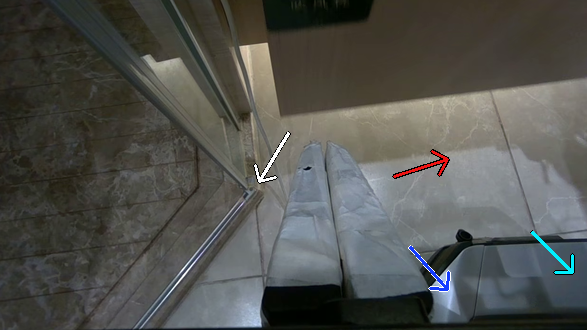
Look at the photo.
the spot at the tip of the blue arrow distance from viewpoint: 0.400 m
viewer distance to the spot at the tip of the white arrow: 0.657 m
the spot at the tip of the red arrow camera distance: 0.689 m
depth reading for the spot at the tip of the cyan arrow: 0.401 m
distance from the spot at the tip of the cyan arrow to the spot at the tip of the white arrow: 0.520 m
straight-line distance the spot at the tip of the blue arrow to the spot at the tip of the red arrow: 0.368 m
